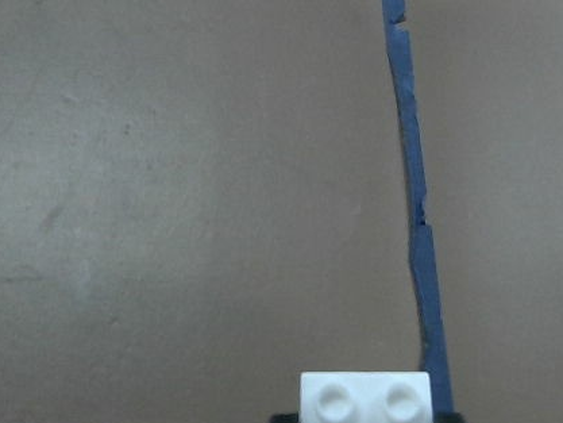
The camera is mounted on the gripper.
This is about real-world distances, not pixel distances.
**Question:** Could you work out the distance between point x=417, y=122 and point x=173, y=52? Round it. Reply in plain English.
**Answer:** Taking depth into account, point x=417, y=122 and point x=173, y=52 are 10 cm apart.

**Question:** Distance of point x=173, y=52 from the lens? Round it. Reply in plain English.
**Answer:** The camera is separated from point x=173, y=52 by 25 cm.

**Question:** How far does point x=523, y=411 lie from the point of view of this shot? Round it. Reply in plain English.
**Answer:** The depth of point x=523, y=411 is 19 cm.

**Question:** What depth does the camera see point x=551, y=81 at? Round it. Reply in plain English.
**Answer:** Along the camera's viewing axis, point x=551, y=81 is 25 cm out.

